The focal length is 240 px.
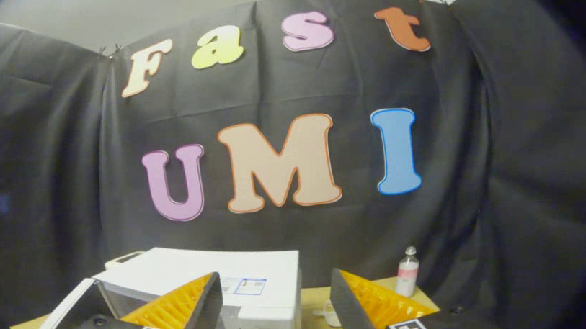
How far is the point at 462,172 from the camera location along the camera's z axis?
678 mm

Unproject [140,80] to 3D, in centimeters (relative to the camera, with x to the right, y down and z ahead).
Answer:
(-68.6, -45.3, 83.4)

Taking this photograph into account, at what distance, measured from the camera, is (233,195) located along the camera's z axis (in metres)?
0.740

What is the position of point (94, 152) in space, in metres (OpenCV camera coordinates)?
(-0.931, -0.080, 0.802)

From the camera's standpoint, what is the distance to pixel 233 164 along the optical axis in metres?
0.745

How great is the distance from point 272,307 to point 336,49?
883 mm

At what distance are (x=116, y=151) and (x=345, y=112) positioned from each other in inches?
37.69

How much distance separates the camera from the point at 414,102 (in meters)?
0.714

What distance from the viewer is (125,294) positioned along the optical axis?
28.5cm

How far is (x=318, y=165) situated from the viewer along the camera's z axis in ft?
2.395

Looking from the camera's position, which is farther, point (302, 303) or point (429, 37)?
point (429, 37)

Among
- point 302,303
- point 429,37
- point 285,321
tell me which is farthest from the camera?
point 429,37

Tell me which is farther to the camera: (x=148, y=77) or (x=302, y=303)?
(x=148, y=77)

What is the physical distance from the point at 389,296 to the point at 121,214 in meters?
1.048

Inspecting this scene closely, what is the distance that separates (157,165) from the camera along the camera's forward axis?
77.4cm

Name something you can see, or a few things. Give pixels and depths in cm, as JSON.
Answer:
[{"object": "small bottle", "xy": [406, 271], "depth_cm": 55.3}, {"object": "microwave", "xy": [241, 273], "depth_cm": 41.8}]

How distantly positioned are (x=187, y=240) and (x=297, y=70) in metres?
0.796

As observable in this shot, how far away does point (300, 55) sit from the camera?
2.496 ft
